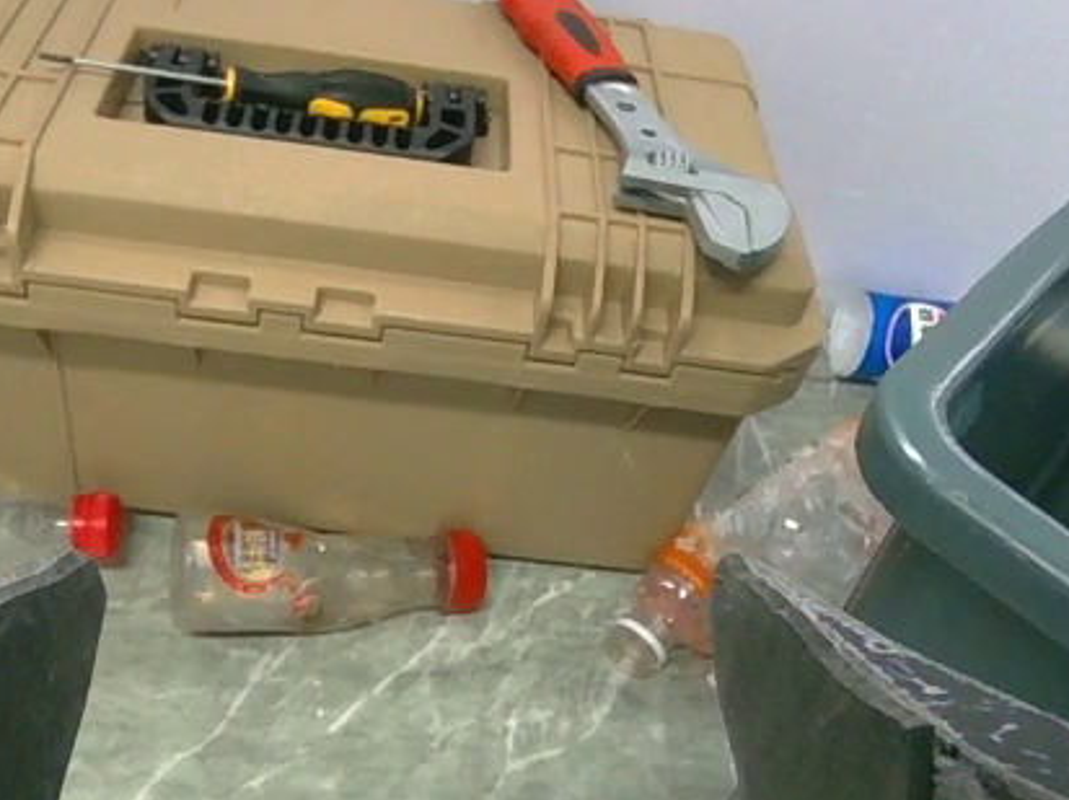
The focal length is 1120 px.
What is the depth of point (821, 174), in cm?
69.4
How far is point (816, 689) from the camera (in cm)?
10.5
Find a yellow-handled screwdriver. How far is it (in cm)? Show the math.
Pixel: (332, 94)
Opposite edges: (39, 54), (422, 104)
Span in pixels = √((422 − 39)² + (104 − 54)²) = 386 px
True span ≈ 15.9 cm
Distance = focal length × true span ÷ span in pixels = 1120 × 15.9 ÷ 386 = 46.1 cm
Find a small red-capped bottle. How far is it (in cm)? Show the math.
Pixel: (270, 576)
Opposite edges: (172, 574), (487, 574)
Span in pixels = 487 − 172 = 315 px
True span ≈ 15.1 cm
Distance = focal length × true span ÷ span in pixels = 1120 × 15.1 ÷ 315 = 53.7 cm
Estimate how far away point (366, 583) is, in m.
0.537
